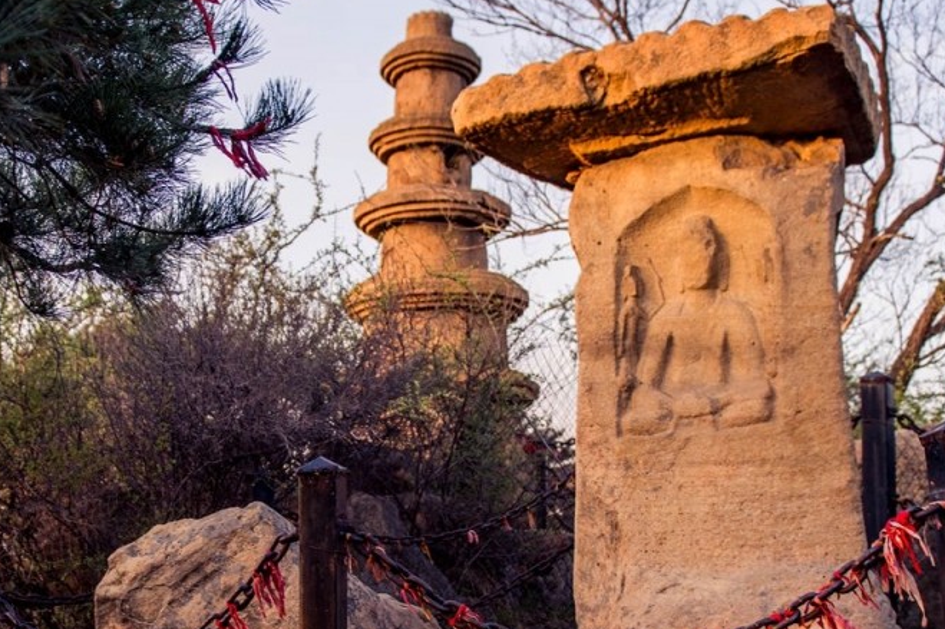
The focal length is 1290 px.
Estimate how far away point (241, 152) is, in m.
3.805
